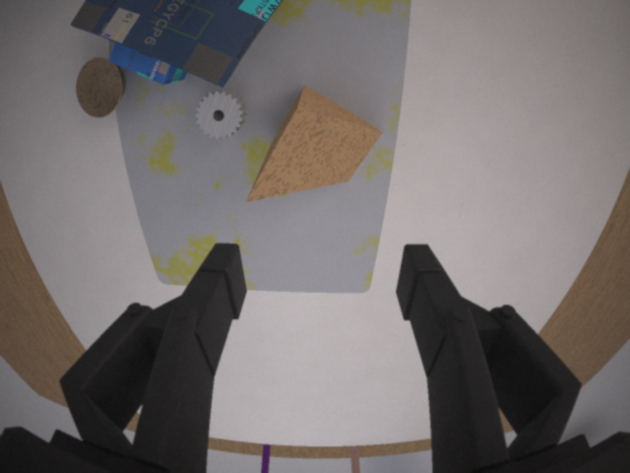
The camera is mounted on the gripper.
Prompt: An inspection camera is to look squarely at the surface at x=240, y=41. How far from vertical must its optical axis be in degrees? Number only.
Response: 23

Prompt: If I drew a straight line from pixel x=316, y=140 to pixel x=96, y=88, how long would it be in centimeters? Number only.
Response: 23.5

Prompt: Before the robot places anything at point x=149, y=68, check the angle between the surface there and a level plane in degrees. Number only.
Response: 0

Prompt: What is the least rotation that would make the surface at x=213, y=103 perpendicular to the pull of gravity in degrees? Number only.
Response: 0

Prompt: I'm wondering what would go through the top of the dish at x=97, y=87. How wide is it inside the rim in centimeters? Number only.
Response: 5.7

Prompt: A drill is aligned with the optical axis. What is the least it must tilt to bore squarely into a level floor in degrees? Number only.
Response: 34

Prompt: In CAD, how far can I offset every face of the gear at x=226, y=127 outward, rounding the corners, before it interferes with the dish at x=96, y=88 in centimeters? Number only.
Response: 7.6

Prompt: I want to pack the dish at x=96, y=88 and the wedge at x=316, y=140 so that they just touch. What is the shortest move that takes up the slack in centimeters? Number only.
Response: 14.8

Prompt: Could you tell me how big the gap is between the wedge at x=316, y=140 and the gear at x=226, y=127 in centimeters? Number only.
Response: 3.0

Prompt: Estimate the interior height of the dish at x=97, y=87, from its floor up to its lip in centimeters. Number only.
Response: 1.6

